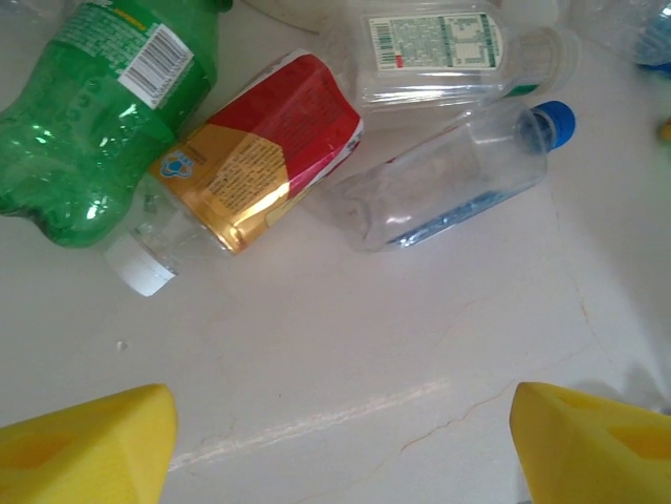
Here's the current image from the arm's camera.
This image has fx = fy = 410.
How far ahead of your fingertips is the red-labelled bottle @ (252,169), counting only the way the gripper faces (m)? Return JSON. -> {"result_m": 0.106}
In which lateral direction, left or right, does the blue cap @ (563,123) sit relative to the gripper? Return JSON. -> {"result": "right"}
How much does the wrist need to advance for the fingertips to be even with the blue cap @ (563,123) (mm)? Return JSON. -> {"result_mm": 195}
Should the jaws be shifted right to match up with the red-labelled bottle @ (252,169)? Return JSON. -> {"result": false}
